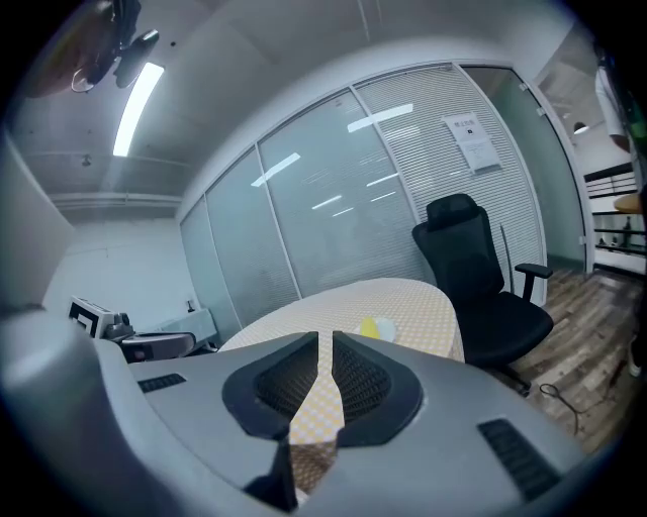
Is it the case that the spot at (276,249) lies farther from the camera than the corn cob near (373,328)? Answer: Yes.
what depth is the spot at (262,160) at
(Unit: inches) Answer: 51.3 inches.
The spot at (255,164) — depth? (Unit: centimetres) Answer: 132.9 centimetres.
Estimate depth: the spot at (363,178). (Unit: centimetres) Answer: 102.5 centimetres.
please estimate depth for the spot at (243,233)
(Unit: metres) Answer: 1.497 metres.
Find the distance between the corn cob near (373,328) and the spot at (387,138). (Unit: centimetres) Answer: 123.9 centimetres.
